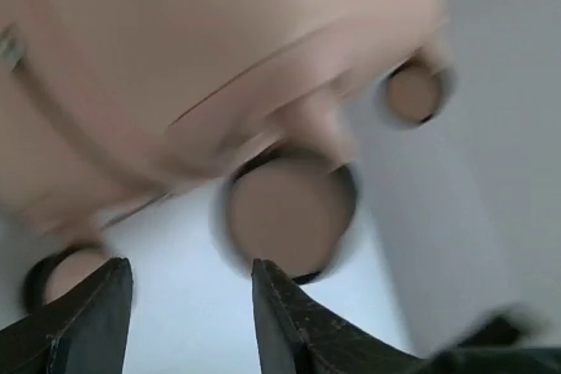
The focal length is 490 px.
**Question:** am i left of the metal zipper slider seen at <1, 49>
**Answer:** no

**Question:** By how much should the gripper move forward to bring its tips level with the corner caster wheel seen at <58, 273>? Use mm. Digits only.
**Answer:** 71

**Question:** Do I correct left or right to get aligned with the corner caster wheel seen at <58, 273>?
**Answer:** left

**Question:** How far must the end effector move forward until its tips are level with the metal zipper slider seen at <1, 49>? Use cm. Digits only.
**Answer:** 10.6

